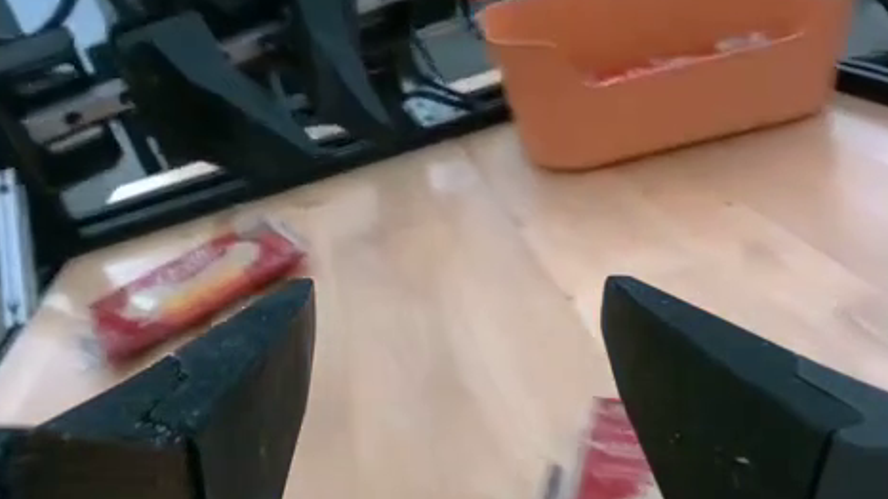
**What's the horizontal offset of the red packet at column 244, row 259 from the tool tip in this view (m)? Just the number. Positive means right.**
-0.131

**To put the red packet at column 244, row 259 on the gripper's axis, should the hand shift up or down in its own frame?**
down

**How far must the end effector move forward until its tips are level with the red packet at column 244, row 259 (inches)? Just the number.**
13.3

